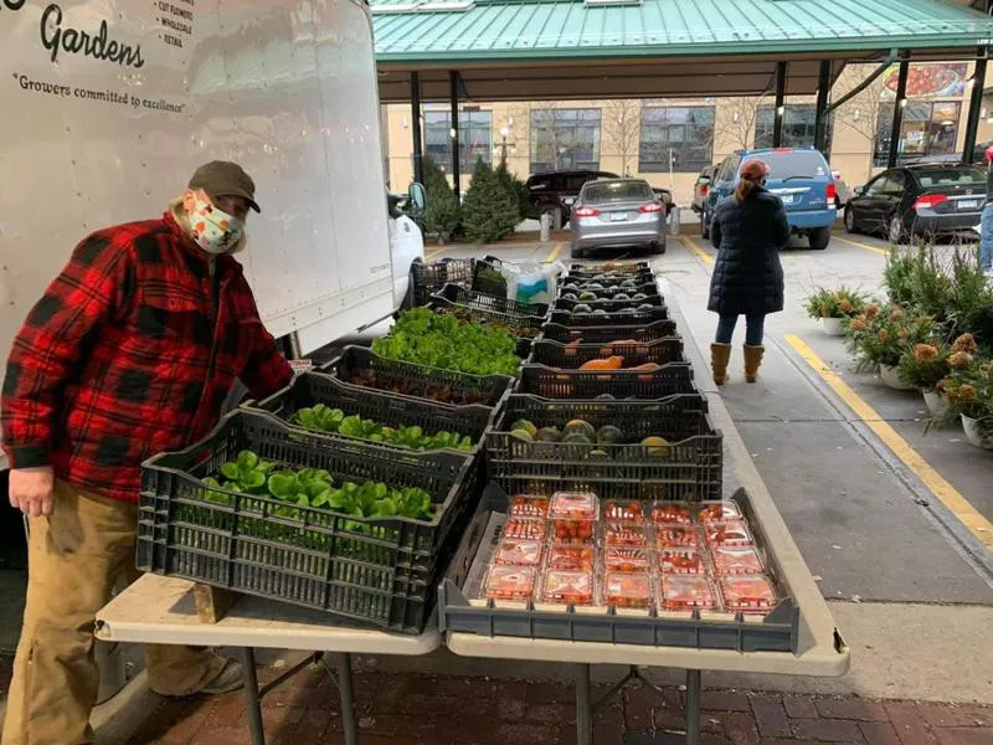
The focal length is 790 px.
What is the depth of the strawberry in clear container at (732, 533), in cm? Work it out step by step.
Endpoints: (704, 536), (750, 534)
Physical size ≈ 13.5 cm
Apparent size = √((750 - 704)² + (536 - 534)²) = 46 px
Depth = focal length × physical size / apparent size = 790 × 13.5 / 46 = 231.8 cm
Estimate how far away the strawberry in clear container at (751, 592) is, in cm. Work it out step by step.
Endpoints: (721, 593), (775, 593)
Physical size ≈ 13.6 cm
Apparent size = 775 - 721 = 54 px
Depth = focal length × physical size / apparent size = 790 × 13.6 / 54 = 199.0 cm
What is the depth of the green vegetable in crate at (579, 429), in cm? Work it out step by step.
Endpoints: (563, 431), (595, 431)
Physical size ≈ 11.5 cm
Apparent size = 595 - 563 = 32 px
Depth = focal length × physical size / apparent size = 790 × 11.5 / 32 = 283.9 cm
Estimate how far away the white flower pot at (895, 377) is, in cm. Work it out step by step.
Endpoints: (879, 365), (913, 388)
Physical size ≈ 36.2 cm
Apparent size = √((913 - 879)² + (388 - 365)²) = 41 px
Depth = focal length × physical size / apparent size = 790 × 36.2 / 41 = 697.5 cm
